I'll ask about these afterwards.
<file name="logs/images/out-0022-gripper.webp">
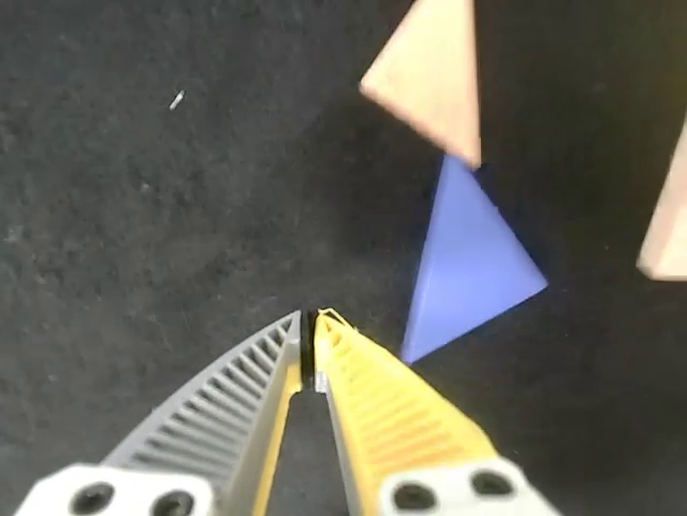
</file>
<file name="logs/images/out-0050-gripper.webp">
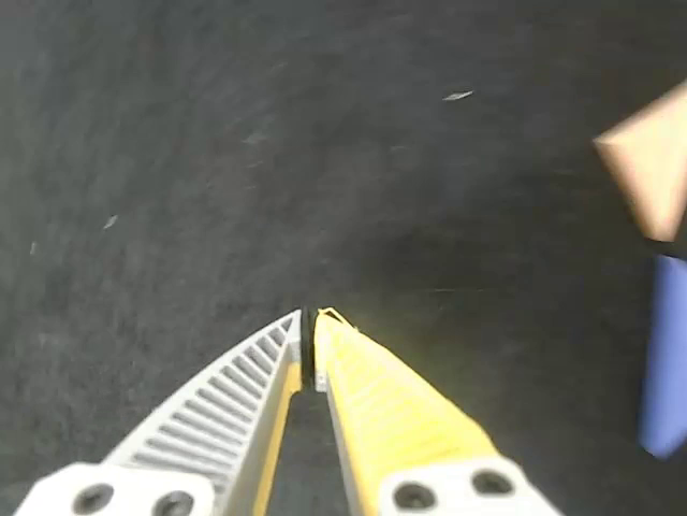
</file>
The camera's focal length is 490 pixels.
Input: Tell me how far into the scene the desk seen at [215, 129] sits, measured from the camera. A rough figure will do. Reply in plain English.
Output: The picture puts the desk seen at [215, 129] at a depth of 15 centimeters.
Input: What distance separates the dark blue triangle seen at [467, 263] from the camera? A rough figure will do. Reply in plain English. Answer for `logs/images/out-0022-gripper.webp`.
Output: Relative to the camera, the dark blue triangle seen at [467, 263] sits at a depth of 14 centimeters.
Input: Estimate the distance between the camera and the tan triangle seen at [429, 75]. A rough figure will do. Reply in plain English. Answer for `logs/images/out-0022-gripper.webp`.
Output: The depth of the tan triangle seen at [429, 75] is 11 centimeters.
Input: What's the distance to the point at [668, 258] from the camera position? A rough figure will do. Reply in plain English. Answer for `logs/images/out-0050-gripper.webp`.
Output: The depth of the point at [668, 258] is 16 centimeters.
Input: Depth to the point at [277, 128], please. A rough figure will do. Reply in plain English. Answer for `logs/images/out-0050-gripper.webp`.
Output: The z-distance from the camera to the point at [277, 128] is 15 centimeters.
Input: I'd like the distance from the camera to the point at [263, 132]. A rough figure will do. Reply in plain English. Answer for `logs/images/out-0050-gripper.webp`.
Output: As far as I can tell, the point at [263, 132] is 15 centimeters from the camera.
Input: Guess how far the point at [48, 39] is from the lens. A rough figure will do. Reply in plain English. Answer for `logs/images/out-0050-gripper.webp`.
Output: Measured from the camera, the point at [48, 39] is 14 centimeters away.
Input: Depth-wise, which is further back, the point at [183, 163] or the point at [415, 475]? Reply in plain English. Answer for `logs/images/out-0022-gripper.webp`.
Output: Of the point at [183, 163] and the point at [415, 475], the one with the larger depth is the point at [183, 163].
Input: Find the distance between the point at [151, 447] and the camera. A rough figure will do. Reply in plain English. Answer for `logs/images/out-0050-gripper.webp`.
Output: The picture puts the point at [151, 447] at a depth of 8 centimeters.
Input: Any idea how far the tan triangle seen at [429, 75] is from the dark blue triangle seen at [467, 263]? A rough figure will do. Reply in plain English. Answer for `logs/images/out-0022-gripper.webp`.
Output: The tan triangle seen at [429, 75] and the dark blue triangle seen at [467, 263] are 5 centimeters apart.
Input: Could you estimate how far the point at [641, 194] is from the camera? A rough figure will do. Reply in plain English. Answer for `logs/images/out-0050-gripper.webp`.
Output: The distance between the lens and the point at [641, 194] is 15 centimeters.
